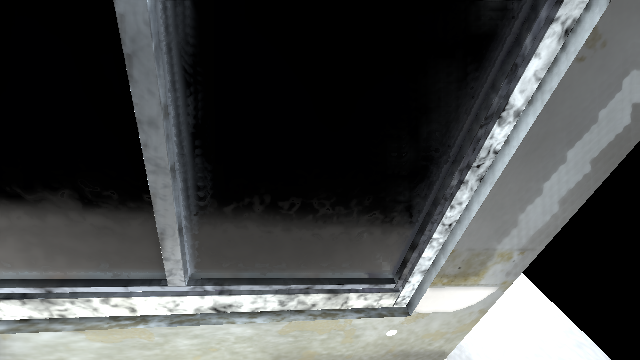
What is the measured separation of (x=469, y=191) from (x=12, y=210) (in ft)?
2.99

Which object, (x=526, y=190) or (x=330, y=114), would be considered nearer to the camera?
(x=330, y=114)

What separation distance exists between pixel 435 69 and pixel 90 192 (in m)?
0.67

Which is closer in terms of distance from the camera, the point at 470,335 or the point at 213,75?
the point at 213,75

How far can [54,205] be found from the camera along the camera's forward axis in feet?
1.45

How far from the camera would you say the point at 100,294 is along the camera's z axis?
543mm

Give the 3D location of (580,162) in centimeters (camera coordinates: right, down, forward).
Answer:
(76.3, -5.1, 69.3)

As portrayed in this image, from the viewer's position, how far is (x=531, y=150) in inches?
25.35

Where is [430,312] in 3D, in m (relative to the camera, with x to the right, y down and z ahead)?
(0.473, 0.567, 1.013)

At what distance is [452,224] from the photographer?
23.05 inches

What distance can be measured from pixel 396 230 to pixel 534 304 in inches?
92.61

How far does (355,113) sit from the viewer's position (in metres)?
0.44

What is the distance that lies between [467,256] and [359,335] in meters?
0.56

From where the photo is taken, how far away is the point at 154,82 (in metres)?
0.35

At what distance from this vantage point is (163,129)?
383mm

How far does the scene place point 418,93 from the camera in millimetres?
436

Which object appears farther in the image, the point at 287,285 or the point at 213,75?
the point at 287,285

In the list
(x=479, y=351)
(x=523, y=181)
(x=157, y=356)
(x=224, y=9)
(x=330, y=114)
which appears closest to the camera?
(x=224, y=9)

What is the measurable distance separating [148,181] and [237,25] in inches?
12.01

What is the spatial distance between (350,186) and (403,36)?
0.29m

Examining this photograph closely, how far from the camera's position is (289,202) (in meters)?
0.52

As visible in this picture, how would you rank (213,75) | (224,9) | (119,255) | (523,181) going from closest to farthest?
(224,9), (213,75), (119,255), (523,181)

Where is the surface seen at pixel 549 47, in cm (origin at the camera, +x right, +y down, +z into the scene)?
(38.4, -22.2, 39.7)
